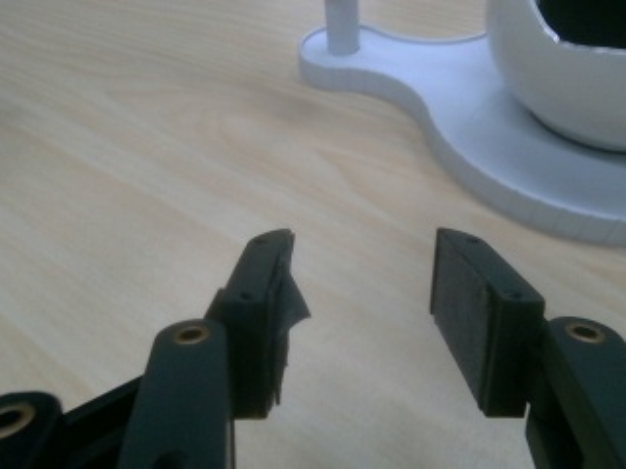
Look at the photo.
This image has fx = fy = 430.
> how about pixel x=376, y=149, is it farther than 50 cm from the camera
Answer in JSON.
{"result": false}
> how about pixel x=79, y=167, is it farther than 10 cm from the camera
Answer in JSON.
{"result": true}
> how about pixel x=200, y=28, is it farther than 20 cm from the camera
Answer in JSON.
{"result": true}
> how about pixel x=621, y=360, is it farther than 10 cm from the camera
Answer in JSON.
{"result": false}
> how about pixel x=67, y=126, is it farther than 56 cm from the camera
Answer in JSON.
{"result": false}
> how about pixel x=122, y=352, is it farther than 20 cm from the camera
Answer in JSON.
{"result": false}
